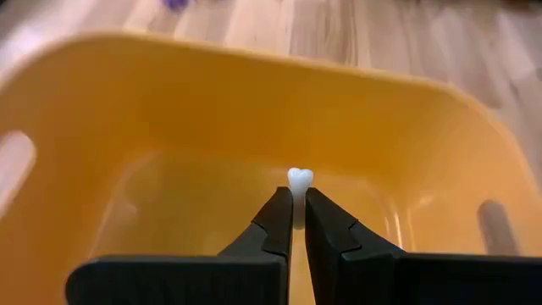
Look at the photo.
Tell which is farther away: point [365, 152] or point [198, 68].
A. point [365, 152]
B. point [198, 68]
A
I want to know how far the tiny whitish trinket at [300, 180] is from the camera.
A. 104mm
B. 210mm
A
distance from camera to point [230, 207]?
A. 76mm
B. 162mm
B
Give me the direct distance from the tiny whitish trinket at [300, 180] to point [161, 144].
A. 346mm
B. 192mm
C. 106mm
C
Give an estimate of the distance between point [198, 68] and point [365, 152].
A. 101mm
B. 22mm
C. 47mm
D. 10mm
A
By what amount is point [391, 44] deeper than point [161, 144]?
A. 93mm
B. 45mm
C. 194mm
A
In this picture, how far from the camera is point [141, 203]?
A. 343mm
B. 156mm
B
How far is point [126, 211] from where the picture was taken?
A. 335mm
B. 70mm
C. 153mm
D. 32mm
C
